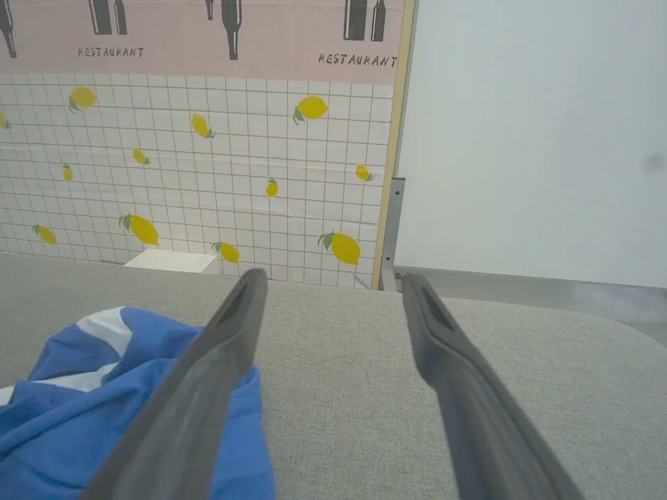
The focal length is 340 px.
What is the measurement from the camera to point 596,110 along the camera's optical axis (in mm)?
873

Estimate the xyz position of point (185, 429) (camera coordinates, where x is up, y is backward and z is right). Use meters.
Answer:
(-0.032, -0.061, -0.027)

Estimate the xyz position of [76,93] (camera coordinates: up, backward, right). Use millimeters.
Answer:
(399, -831, -654)

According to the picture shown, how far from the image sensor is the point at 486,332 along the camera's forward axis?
1.210ft

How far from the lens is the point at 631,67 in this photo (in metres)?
0.825

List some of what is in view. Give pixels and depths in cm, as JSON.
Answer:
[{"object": "garment", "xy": [71, 417], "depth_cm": 15.8}]

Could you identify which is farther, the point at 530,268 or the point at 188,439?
the point at 530,268

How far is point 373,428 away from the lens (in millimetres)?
246

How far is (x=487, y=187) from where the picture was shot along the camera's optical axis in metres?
0.980

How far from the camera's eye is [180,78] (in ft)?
2.618

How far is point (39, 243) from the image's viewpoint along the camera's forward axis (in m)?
1.038

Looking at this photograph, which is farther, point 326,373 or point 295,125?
point 295,125

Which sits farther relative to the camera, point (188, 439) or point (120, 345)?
point (120, 345)

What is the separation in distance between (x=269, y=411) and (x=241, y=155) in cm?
72.9

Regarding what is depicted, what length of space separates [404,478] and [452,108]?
0.898m

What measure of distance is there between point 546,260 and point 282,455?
1.071 metres

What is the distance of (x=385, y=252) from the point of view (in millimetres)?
1054

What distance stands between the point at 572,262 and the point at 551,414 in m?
0.952
